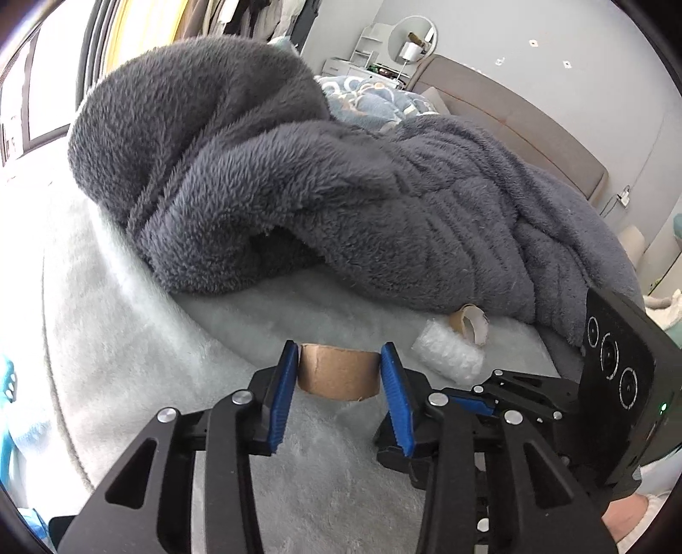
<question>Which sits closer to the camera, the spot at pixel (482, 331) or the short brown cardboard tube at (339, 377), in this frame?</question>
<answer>The short brown cardboard tube at (339, 377).</answer>
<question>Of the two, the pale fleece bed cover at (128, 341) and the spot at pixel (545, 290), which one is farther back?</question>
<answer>The spot at pixel (545, 290).</answer>
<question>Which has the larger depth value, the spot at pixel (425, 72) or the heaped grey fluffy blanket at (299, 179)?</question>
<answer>The spot at pixel (425, 72).</answer>
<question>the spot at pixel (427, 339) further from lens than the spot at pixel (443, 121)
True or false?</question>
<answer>False.</answer>
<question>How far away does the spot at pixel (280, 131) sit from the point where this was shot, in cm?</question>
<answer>12.8 cm.</answer>
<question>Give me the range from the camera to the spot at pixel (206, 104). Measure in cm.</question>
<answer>12.4 cm.</answer>
